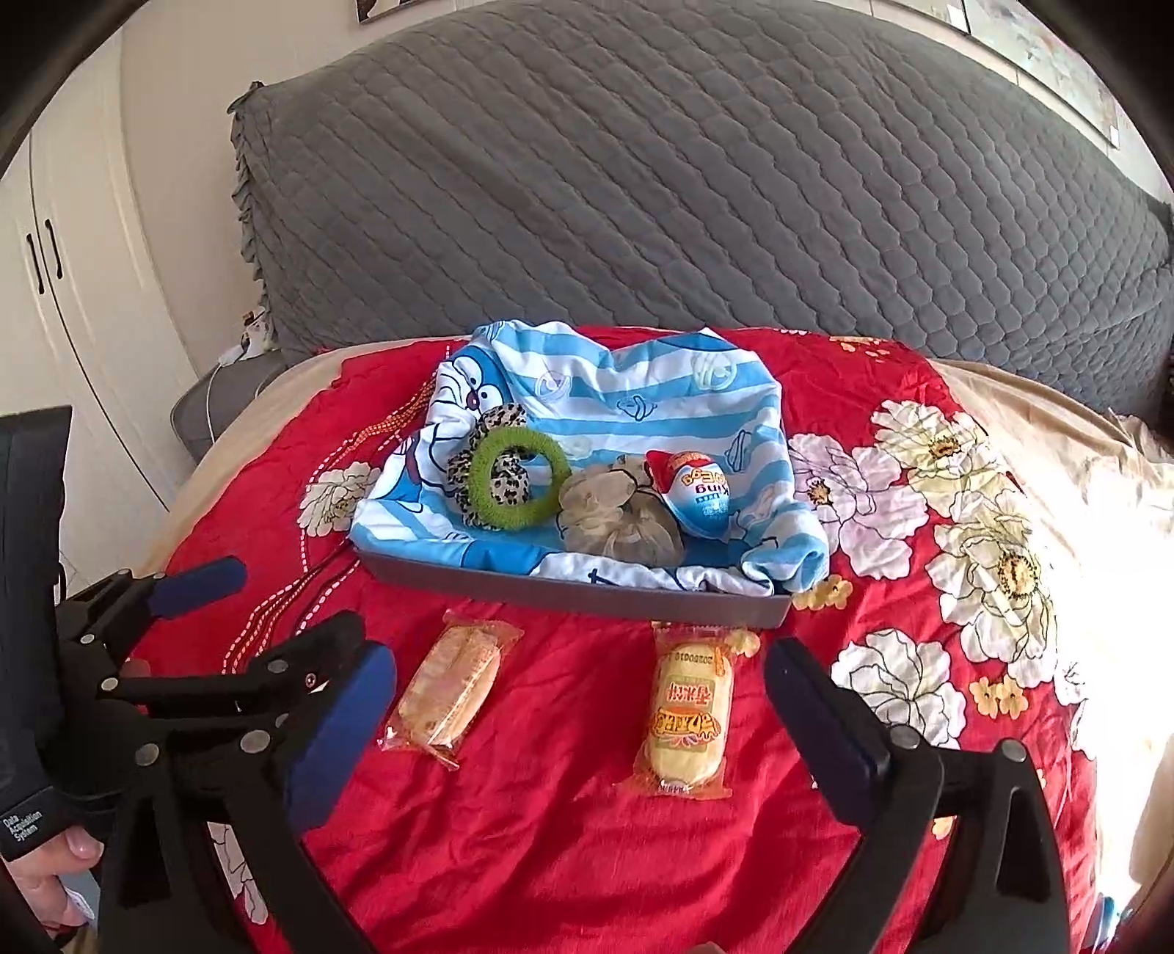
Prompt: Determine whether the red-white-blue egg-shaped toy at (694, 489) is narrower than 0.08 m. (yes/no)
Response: Yes.

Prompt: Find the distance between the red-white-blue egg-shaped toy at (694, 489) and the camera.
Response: The depth is 11.2 in.

